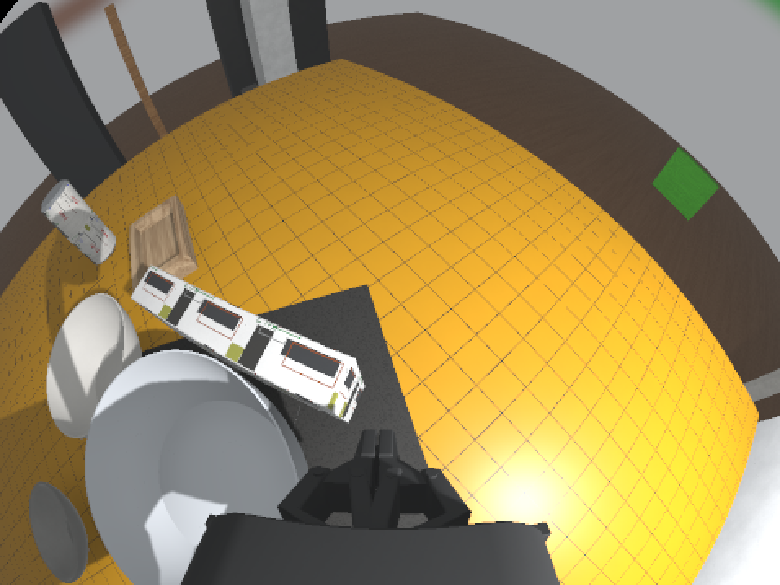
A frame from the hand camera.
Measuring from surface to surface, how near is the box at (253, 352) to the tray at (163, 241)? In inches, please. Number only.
1.9
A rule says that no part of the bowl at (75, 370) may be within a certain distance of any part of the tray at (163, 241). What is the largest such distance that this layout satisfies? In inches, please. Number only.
1.2
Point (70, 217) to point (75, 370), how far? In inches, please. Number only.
7.5
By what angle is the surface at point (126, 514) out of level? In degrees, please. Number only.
79
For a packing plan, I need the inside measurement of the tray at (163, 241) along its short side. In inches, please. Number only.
2.5
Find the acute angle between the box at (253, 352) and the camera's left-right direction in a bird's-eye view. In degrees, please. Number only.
22
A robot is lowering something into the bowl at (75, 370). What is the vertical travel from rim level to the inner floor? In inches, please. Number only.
2.3
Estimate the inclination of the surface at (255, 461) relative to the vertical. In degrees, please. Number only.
90
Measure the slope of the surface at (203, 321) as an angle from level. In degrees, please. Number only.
0
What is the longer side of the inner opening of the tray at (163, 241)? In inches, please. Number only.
4.2
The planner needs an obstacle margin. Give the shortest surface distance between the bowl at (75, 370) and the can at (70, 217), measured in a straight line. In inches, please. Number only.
5.0
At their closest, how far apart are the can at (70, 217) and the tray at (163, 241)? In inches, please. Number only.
1.9
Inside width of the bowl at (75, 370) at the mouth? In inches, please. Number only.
5.5
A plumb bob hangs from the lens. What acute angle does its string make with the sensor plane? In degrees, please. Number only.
61
